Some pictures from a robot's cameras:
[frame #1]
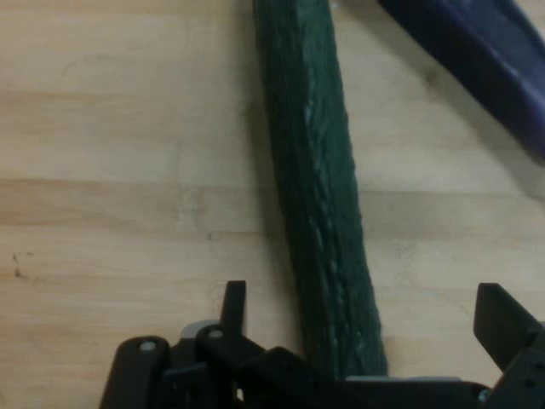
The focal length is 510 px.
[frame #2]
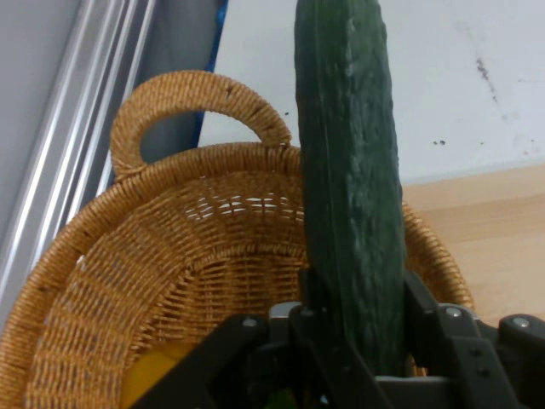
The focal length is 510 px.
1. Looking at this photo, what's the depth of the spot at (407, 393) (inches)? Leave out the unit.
4.2
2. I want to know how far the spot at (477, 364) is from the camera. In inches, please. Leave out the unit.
4.1
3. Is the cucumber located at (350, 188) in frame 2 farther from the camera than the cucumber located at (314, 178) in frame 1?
no
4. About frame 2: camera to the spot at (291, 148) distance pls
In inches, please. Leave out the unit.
11.4
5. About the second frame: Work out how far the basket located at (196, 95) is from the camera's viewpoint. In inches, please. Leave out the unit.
10.7
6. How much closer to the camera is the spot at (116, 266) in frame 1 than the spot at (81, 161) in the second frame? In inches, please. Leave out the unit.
10.1
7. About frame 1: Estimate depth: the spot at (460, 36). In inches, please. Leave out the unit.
9.4
